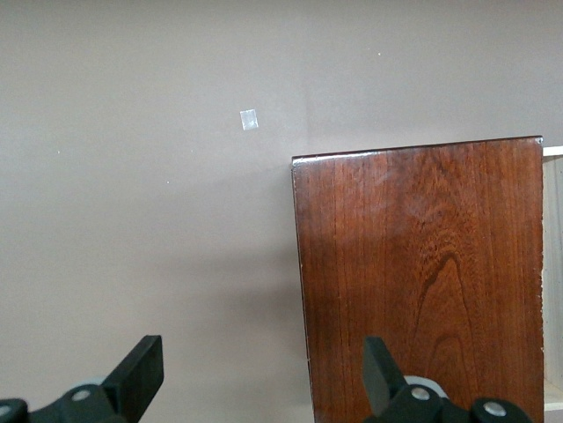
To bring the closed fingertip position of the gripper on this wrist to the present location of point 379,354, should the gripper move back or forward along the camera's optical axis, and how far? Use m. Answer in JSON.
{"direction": "back", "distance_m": 0.034}

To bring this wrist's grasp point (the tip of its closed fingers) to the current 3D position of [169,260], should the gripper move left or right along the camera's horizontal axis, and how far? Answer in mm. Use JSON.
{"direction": "left", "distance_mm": 183}

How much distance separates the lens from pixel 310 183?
0.35 meters

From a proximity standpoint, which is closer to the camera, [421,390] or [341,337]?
[421,390]

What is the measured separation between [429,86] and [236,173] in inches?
13.33

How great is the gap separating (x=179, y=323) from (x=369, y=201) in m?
0.41

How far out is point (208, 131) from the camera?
54.8cm

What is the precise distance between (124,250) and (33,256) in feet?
0.51

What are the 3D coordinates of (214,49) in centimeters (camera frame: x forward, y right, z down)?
(53.4, -11.0, -26.0)

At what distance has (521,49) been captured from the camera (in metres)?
0.53

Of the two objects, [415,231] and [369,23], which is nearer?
[415,231]

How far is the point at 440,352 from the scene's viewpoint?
0.37m

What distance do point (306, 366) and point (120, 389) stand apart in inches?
20.69

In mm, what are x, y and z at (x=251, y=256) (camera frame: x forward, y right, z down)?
(570, -55, 68)

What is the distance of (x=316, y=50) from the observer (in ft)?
1.75

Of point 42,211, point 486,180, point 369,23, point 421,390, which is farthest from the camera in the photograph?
point 42,211

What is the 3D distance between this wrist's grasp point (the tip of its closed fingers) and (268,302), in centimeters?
42.4

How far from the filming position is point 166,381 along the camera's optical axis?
595 mm

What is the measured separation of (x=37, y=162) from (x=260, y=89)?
0.39 meters

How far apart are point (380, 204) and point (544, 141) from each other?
0.39 meters

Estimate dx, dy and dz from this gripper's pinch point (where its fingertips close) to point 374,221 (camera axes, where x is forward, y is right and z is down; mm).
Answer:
(189, 104, -56)

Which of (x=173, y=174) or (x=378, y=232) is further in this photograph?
(x=173, y=174)

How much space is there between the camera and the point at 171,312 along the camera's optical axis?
58.2cm

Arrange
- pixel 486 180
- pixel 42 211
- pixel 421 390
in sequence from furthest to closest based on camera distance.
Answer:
pixel 42 211 > pixel 486 180 > pixel 421 390

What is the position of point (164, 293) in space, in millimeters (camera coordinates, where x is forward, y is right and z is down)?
(578, -205, 132)

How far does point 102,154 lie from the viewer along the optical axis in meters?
0.55

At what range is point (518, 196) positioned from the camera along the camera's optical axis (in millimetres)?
350
